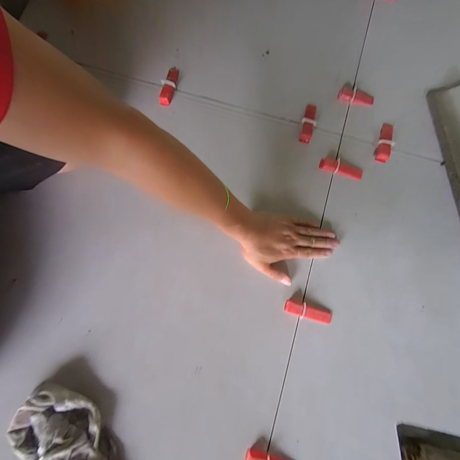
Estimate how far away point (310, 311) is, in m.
0.43
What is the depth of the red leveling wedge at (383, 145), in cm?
49.9
